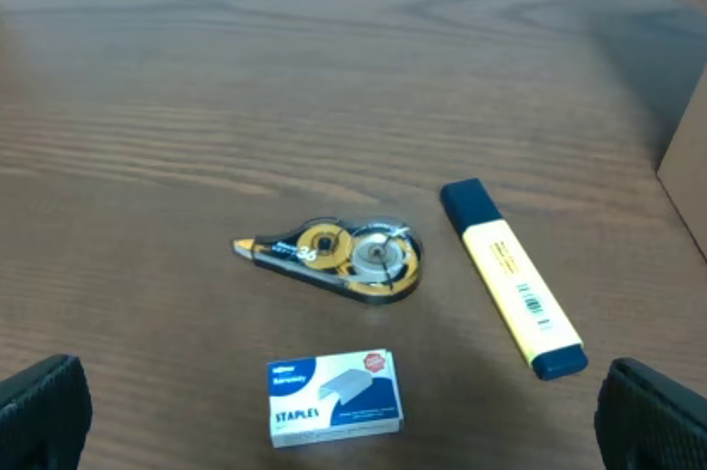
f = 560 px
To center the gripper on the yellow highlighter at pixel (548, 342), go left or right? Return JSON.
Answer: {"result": "right"}
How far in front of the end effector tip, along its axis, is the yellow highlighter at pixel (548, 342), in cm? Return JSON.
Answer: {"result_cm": 11.6}
